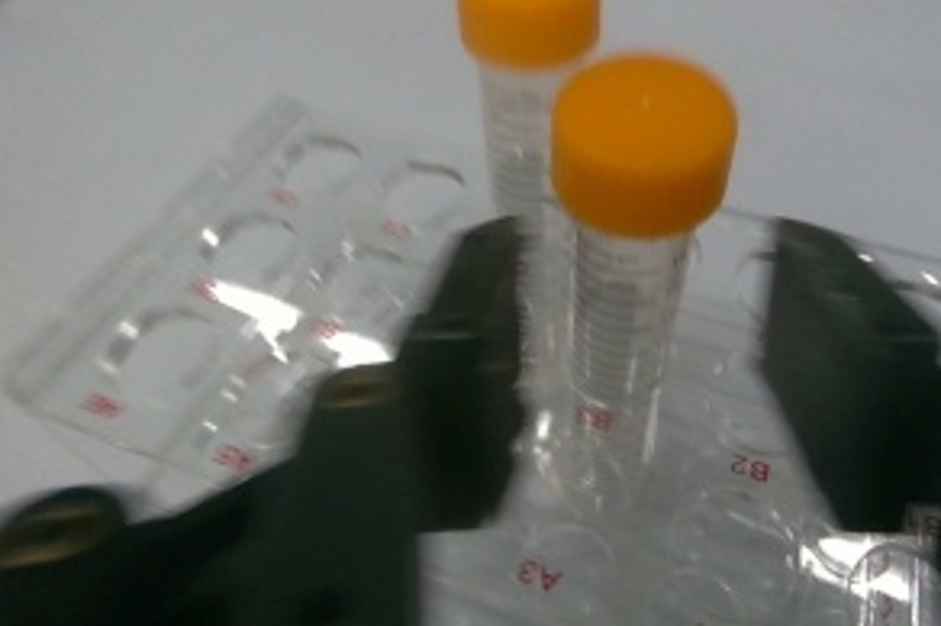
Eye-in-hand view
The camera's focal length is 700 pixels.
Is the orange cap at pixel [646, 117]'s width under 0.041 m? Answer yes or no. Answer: yes
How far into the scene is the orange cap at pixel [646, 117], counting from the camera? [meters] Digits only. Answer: 0.076
